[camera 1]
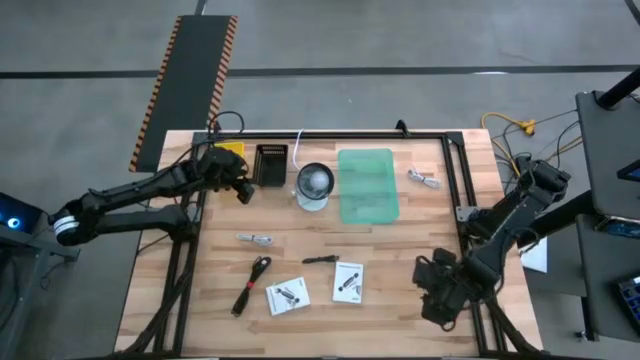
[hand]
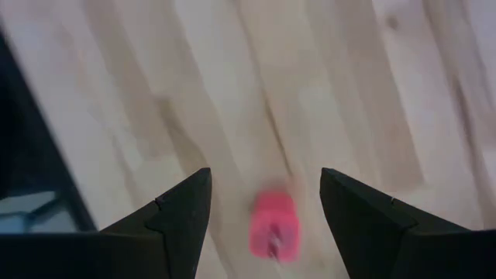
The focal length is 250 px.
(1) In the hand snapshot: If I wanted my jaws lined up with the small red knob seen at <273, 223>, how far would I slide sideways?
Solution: 0.8 cm right
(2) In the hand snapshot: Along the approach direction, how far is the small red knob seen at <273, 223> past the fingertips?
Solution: about 5.0 cm
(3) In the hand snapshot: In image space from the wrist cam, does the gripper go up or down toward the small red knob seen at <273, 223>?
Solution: down
